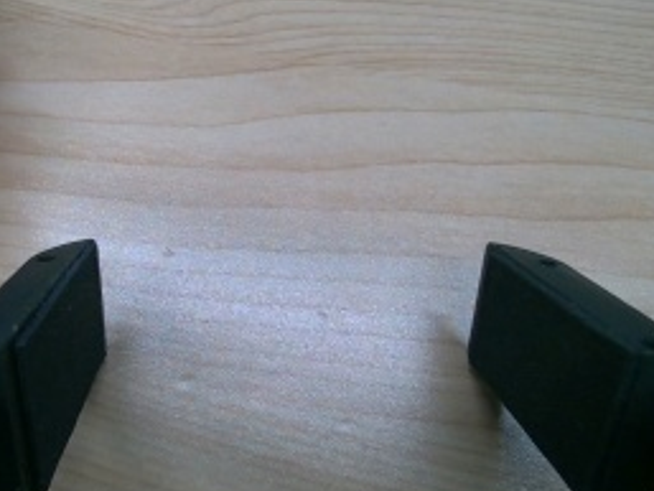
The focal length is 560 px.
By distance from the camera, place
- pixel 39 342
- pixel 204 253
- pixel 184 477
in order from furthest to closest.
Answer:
pixel 204 253, pixel 184 477, pixel 39 342

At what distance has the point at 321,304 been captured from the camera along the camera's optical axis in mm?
107

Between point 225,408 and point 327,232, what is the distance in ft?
0.136

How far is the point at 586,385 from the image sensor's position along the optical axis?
0.071m

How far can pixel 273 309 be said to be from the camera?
10.6 centimetres

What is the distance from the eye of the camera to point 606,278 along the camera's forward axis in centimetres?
11.9

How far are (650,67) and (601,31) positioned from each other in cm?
1.6

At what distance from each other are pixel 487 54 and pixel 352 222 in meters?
0.065

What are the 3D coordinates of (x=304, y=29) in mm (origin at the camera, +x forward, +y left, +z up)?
(147, 6, 57)

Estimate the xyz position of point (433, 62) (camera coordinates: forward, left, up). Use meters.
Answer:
(0.146, -0.026, 0.046)

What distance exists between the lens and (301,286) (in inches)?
4.28

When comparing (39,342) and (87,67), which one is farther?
(87,67)

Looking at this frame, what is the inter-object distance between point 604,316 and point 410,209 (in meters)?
0.055

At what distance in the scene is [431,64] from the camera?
0.476 ft

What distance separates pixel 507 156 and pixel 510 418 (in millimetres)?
60

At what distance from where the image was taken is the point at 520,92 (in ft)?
0.472

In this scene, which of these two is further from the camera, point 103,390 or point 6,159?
point 6,159

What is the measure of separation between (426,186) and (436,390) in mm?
45

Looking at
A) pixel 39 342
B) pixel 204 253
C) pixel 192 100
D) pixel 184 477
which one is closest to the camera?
pixel 39 342

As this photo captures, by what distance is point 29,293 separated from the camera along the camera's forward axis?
67 millimetres

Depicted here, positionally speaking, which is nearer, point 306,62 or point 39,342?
point 39,342

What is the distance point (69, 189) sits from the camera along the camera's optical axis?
0.370 ft

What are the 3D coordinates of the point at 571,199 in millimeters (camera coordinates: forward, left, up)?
(129, -52, 10)
